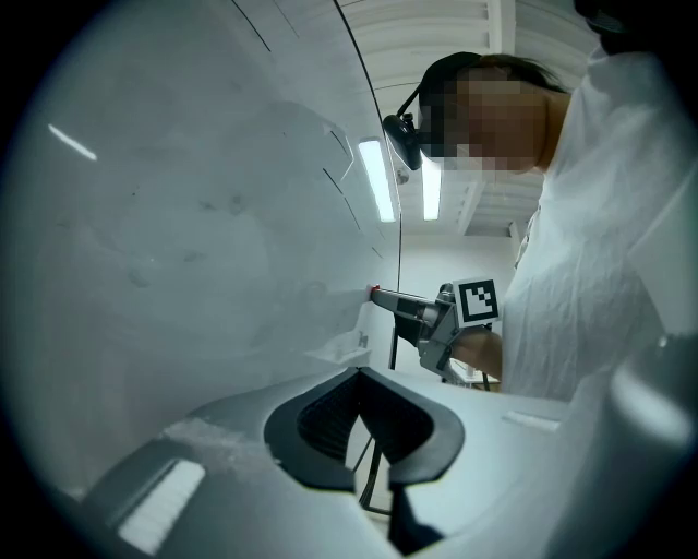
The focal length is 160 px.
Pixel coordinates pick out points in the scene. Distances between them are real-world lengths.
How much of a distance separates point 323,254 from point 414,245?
2.874m

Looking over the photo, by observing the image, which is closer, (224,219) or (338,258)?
(224,219)

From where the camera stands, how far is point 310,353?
0.464ft

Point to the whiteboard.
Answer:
[164, 217]

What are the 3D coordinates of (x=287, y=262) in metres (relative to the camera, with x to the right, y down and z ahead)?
(-0.047, -0.013, 0.115)

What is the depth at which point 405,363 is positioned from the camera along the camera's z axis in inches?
86.57

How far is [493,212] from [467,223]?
0.456 metres

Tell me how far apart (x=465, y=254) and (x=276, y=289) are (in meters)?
3.082

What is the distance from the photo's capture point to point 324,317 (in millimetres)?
164

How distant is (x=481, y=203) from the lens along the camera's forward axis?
1.844m

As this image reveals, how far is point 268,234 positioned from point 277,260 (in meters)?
0.019

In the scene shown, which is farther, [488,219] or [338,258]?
[488,219]

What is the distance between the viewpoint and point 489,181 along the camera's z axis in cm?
147.5

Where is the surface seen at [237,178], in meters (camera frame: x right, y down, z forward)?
(-0.063, -0.056, 0.072)

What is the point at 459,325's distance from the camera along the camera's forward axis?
18.4 cm

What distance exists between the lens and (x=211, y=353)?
63 millimetres

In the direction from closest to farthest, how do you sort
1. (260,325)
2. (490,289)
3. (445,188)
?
(260,325), (490,289), (445,188)

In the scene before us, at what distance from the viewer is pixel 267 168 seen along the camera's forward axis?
90mm
